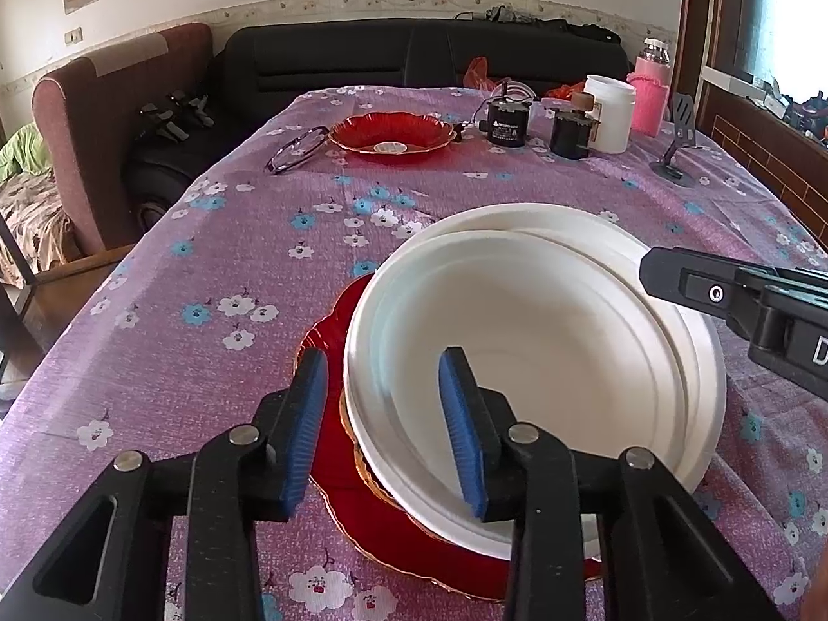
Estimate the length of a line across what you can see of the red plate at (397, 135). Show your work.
True size ≈ 16.4 cm
Edge pixels: (329, 136), (454, 136)
Apparent size = 454 − 329 = 125 px
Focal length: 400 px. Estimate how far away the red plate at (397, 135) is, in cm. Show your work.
Distance from the camera = focal length × true size ÷ apparent size = 400 × 16.4 ÷ 125 = 52.5 cm
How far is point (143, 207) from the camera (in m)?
1.252
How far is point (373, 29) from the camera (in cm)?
146.7
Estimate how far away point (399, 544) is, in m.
0.116
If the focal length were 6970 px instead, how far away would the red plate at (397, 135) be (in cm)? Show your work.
Distance from the camera = focal length × true size ÷ apparent size = 6970 × 16.4 ÷ 125 = 914.5 cm
